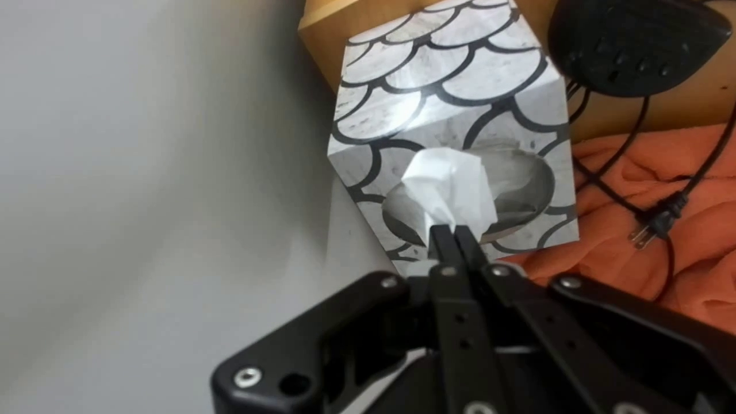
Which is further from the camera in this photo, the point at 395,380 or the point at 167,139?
the point at 167,139

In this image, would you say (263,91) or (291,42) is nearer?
(263,91)

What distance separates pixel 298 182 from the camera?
288 millimetres

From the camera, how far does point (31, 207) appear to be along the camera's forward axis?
0.132 m

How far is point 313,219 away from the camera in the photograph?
11.58 inches

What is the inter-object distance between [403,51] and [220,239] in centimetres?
14.2

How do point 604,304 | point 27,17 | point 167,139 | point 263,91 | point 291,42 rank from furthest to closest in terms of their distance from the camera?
point 291,42 → point 263,91 → point 167,139 → point 27,17 → point 604,304

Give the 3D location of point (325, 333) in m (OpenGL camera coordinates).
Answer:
(-0.010, -0.029, -0.098)

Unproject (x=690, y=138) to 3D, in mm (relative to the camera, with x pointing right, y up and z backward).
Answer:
(245, 53, -323)

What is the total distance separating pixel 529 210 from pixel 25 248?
0.215 metres

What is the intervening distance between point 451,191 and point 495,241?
90 mm

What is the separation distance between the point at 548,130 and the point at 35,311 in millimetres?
203

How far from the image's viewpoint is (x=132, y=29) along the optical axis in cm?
18.6

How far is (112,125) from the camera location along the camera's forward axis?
0.542 feet

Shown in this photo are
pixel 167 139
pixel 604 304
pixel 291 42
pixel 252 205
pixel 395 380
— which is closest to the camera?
pixel 395 380

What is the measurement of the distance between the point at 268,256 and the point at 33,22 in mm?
140

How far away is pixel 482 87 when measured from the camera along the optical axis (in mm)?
189

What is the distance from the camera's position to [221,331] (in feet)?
0.615

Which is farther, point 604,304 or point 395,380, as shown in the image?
point 604,304

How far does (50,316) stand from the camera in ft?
0.423

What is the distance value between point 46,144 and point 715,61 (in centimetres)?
39.7

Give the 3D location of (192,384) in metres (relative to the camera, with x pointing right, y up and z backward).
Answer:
(-0.070, -0.069, -0.167)

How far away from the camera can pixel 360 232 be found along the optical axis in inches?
14.43
